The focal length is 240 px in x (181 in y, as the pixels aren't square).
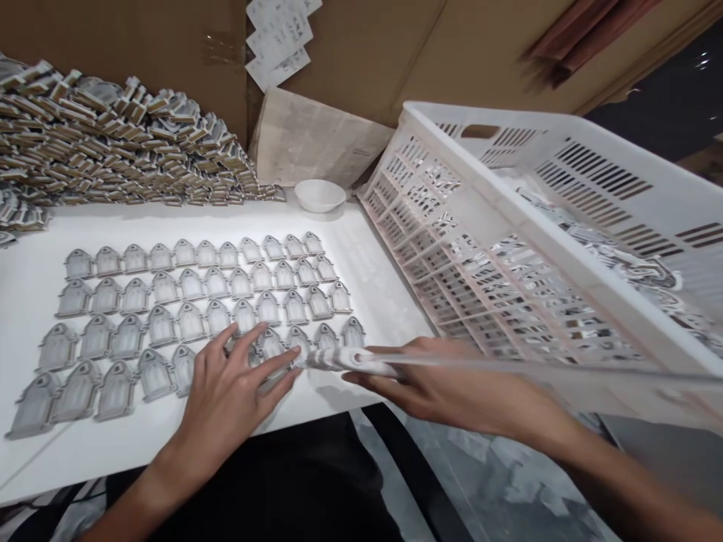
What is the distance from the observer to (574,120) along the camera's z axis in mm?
551

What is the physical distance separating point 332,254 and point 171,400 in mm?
384

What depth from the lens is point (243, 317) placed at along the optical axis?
0.33m

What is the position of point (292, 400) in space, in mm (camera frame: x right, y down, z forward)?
(-89, 223, 296)

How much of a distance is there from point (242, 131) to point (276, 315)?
18.07 inches

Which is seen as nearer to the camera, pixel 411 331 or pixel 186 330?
pixel 186 330

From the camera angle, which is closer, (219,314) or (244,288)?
(219,314)

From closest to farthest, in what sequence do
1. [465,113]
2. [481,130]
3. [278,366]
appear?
[278,366] → [465,113] → [481,130]

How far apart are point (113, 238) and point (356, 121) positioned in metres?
0.51

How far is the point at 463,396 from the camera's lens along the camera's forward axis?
0.696 feet

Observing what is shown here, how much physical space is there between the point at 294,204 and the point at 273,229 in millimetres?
124

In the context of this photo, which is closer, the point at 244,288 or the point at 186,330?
the point at 186,330

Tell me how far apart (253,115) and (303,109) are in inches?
3.69

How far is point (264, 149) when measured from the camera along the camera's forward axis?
409mm

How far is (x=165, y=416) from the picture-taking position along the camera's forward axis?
226 millimetres

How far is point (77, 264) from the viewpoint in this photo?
0.27 metres

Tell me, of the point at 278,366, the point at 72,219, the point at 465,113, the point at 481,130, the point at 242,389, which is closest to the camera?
the point at 242,389

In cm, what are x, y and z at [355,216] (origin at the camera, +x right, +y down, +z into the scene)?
(-1.9, -17.3, 57.7)

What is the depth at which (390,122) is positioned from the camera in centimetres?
48.3

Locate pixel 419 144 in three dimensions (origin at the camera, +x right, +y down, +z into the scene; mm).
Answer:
(84, -265, 404)

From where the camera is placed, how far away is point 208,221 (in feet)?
1.35

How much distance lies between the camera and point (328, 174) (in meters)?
0.55

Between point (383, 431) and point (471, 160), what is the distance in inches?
21.87
